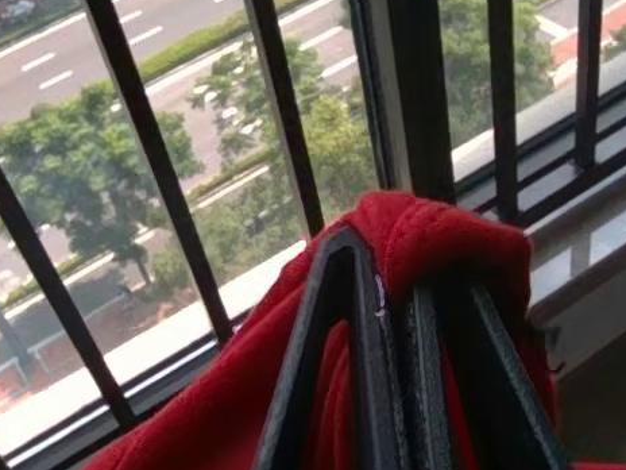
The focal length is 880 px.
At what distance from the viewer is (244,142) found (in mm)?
832

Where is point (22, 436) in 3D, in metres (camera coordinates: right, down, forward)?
(-0.292, 0.203, 0.873)

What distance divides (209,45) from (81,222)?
0.624 ft

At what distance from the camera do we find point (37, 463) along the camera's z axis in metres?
0.868

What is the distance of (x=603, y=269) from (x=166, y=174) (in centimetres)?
54.5

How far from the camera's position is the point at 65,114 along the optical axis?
0.713 m

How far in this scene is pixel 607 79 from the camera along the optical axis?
1099 millimetres

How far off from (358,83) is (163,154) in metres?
0.223

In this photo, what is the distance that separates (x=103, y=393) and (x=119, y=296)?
0.114m

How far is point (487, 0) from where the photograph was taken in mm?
921

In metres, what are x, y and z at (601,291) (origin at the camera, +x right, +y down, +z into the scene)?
(0.346, 0.067, 1.052)

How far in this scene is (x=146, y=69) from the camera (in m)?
0.748

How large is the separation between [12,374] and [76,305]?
3.60 inches

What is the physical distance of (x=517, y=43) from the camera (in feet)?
3.244

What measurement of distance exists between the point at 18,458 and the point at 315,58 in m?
0.495

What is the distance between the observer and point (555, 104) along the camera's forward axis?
1.068m

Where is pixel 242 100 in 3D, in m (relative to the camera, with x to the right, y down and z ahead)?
(-0.064, -0.121, 0.804)

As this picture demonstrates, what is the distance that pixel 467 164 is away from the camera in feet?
3.329
